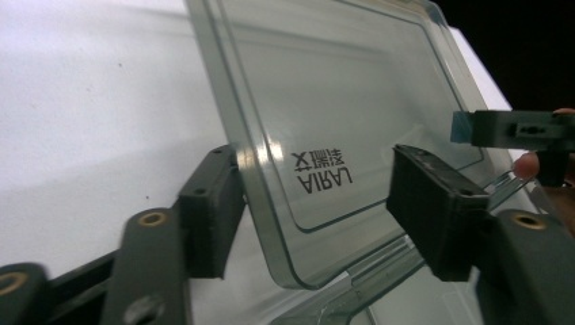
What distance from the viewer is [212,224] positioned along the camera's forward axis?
71 mm

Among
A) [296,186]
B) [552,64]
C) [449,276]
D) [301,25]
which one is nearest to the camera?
[449,276]

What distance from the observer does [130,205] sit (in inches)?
3.69

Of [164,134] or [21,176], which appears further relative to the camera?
[164,134]

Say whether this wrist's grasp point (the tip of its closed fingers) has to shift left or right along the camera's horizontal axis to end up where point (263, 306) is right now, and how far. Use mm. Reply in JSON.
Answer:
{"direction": "left", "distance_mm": 18}

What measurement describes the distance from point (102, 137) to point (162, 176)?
0.076 feet

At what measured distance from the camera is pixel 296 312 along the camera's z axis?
9.1cm

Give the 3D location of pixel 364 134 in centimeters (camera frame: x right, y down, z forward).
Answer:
(4.7, -1.7, 18.1)

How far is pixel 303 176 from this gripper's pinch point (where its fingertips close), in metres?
0.016

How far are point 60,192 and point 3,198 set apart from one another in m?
0.012

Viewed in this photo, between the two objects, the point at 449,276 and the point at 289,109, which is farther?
the point at 289,109

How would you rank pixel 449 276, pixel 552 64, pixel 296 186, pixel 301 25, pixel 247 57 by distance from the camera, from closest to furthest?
pixel 449 276
pixel 296 186
pixel 247 57
pixel 301 25
pixel 552 64

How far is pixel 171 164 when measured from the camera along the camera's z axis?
107 mm

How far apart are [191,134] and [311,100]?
75 mm

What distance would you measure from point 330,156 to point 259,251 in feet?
0.245

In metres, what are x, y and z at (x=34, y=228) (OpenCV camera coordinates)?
(-0.068, 0.018, 0.079)

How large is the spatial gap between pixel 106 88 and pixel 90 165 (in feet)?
0.103

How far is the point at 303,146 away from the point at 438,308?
0.101 metres

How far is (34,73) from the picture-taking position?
0.095 meters

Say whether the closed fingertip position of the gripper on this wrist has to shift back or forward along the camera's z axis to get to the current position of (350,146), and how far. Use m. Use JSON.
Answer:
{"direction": "forward", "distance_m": 0.055}

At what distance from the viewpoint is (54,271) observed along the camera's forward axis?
77 millimetres

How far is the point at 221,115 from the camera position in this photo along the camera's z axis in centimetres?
11.3

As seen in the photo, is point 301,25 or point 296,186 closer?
point 296,186

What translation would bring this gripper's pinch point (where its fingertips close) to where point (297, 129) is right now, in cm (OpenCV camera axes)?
(-0.5, -2.4, 3.3)

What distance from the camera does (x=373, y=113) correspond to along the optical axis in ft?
0.649

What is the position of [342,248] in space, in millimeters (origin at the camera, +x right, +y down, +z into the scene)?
(22, 35, 118)

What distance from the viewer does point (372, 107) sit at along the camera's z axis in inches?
7.86
